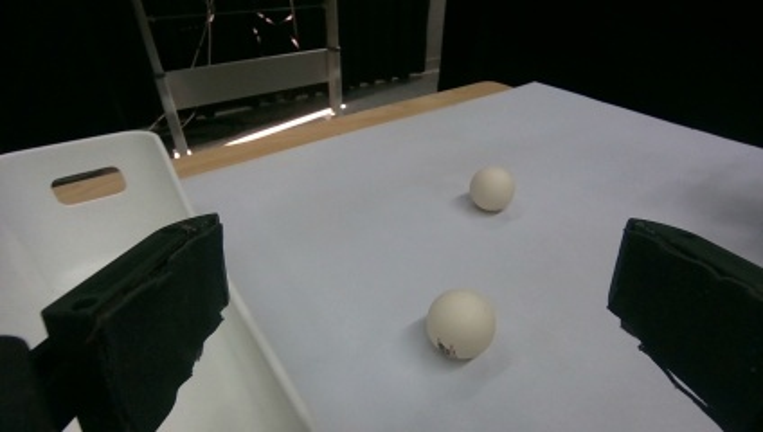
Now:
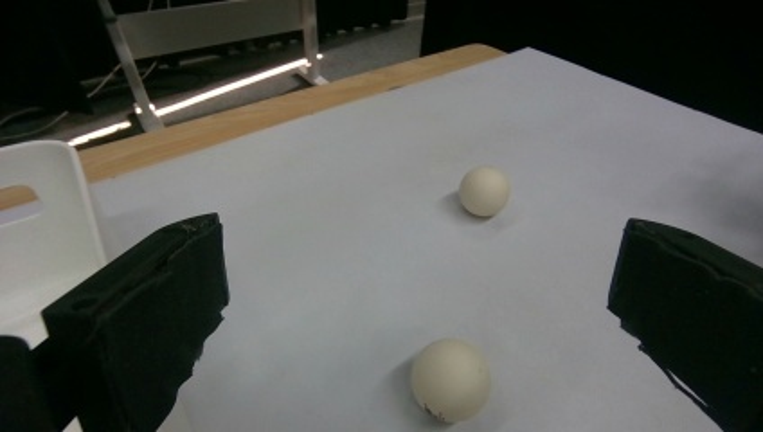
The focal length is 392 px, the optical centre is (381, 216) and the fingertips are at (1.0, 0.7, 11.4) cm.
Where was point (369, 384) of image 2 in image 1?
[390, 334]
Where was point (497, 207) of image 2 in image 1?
[504, 202]
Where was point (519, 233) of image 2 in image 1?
[524, 224]
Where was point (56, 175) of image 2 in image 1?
[141, 160]
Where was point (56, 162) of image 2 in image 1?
[143, 149]
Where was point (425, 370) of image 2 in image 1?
[437, 310]
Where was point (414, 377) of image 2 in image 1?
[429, 322]
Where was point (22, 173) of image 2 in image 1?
[117, 157]
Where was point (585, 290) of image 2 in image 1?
[587, 270]
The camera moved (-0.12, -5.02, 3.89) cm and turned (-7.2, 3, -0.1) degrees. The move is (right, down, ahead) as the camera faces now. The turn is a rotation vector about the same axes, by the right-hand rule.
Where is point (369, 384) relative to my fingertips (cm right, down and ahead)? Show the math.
Match in image 1: (390, 334)
Lens distortion: small
With the camera's turn undone = (390, 334) rotated by (7.2, -3, 0.1) degrees = (369, 282)
Disparity in y = 282 − 384 = -102 px
Pixels from centre = 282 − 216 = 66 px
Depth = (focal length × move down − pixels from centre × move ahead) ÷ disparity = (392 × (-5.02) − 66 × 3.89) ÷ (-102) = (-1967.84 − 256.74) ÷ (-102) = -2224.58 ÷ (-102) = 21.8 cm
Right of the camera = (x − centre x) × depth ÷ focal length = (369 − 381) × 21.8 ÷ 392 = -0.7 cm
Down from the camera = (y − centre y) × depth ÷ focal length = (384 − 216) × 21.8 ÷ 392 = 9.3 cm
Offset = (right, down, depth) − fingertips = (-0.7, 9.3, 21.8) − (1.0, 0.7, 11.4) = (-1.7, 8.6, 10.4) cm
If I closed now, would that point be between the fingertips? no
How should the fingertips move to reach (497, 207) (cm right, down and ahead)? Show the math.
Match in image 1: (504, 202)
Lens distortion: small
With the camera's turn undone = (504, 202) rotated by (7.2, -3, 0.1) degrees = (483, 153)
Disparity in y = 153 − 207 = -54 px
Pixels from centre = 153 − 216 = -63 px
Depth = (focal length × move down − pixels from centre × move ahead) ÷ disparity = (392 × (-5.02) − (-63) × 3.89) ÷ (-54) = (-1967.84 − (-245.07)) ÷ (-54) = -1722.77 ÷ (-54) = 31.9 cm
Right of the camera = (x − centre x) × depth ÷ focal length = (497 − 381) × 31.9 ÷ 392 = 9.4 cm
Down from the camera = (y − centre y) × depth ÷ focal length = (207 − 216) × 31.9 ÷ 392 = -0.7 cm
Offset = (right, down, depth) − fingertips = (9.4, -0.7, 31.9) − (1.0, 0.7, 11.4) = (8.4, -1.4, 20.5) cm
If I closed now, would that point be between the fingertips? no
